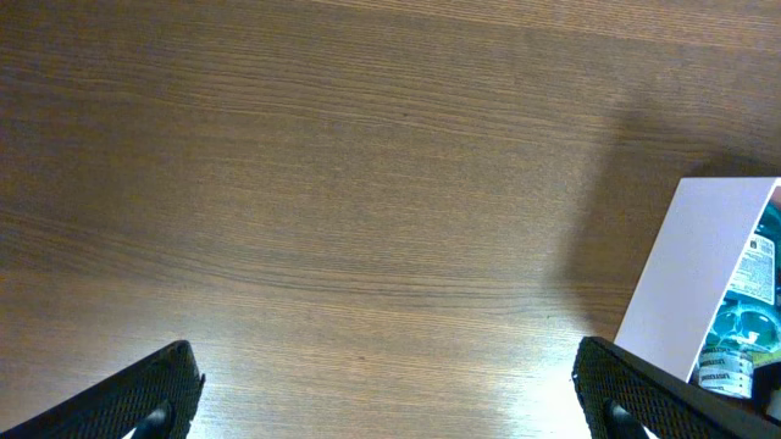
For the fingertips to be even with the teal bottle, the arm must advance 6.7 in.
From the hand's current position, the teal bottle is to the right.
